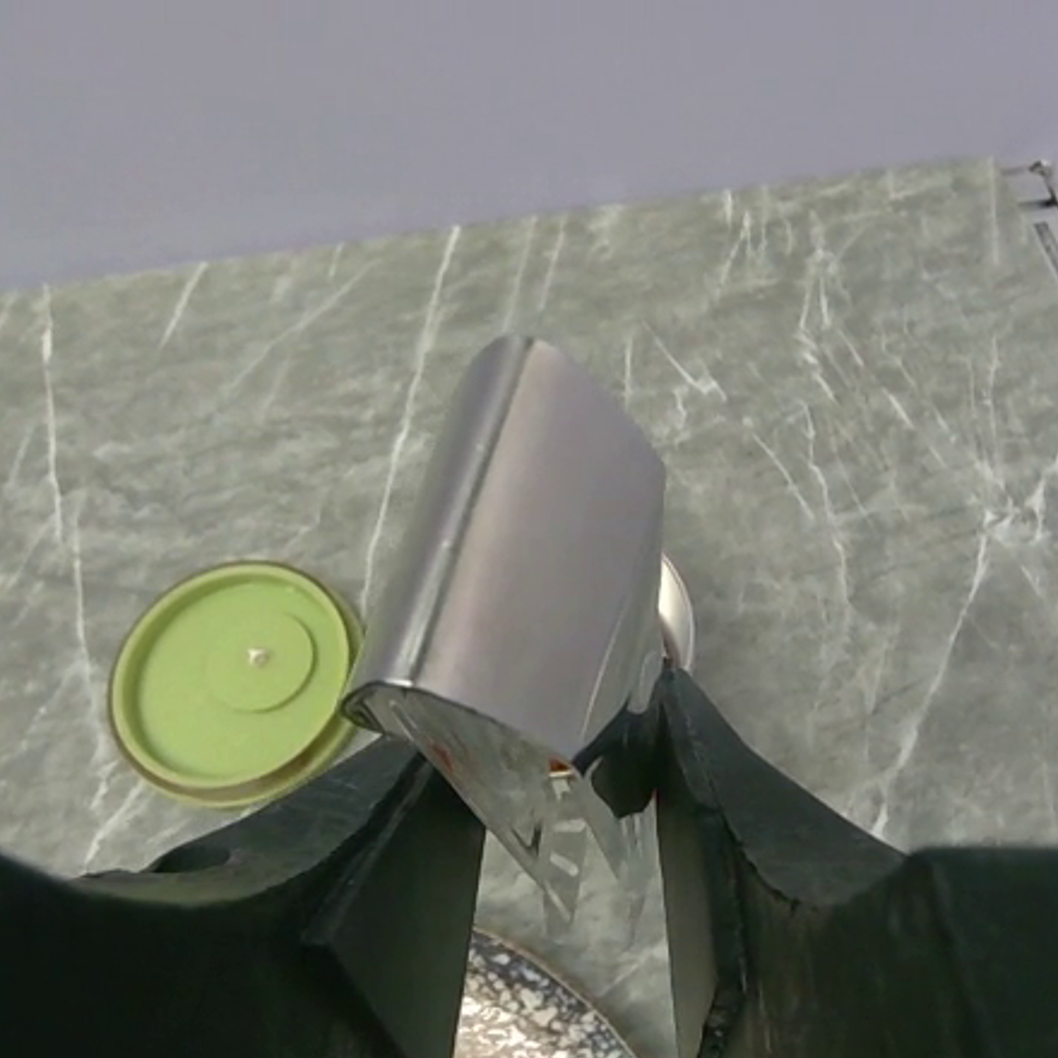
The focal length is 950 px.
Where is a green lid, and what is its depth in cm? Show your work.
Position in the image: (232, 672)
Edges: (235, 563), (235, 804)
Size in the image = 804 - 563 = 241 px
True size: about 11.0 cm
Distance = focal length * true size / size in the image = 950 * 11.0 / 241 = 43.4 cm
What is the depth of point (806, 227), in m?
0.543
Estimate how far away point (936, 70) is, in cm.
51.3
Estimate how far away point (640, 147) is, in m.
0.531
